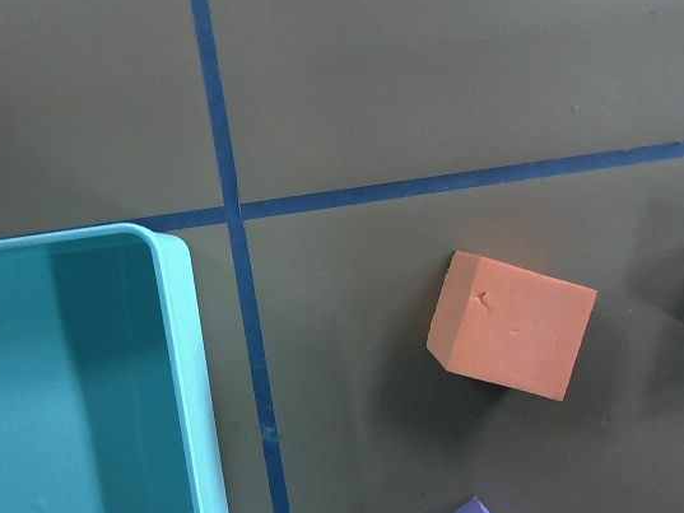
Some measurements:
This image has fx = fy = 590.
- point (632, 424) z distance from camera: 0.372 meters.
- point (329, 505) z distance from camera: 0.364 meters.
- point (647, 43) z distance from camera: 0.353 meters.
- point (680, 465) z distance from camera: 0.376 meters.
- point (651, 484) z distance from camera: 0.376 meters.
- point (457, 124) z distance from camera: 0.349 meters.
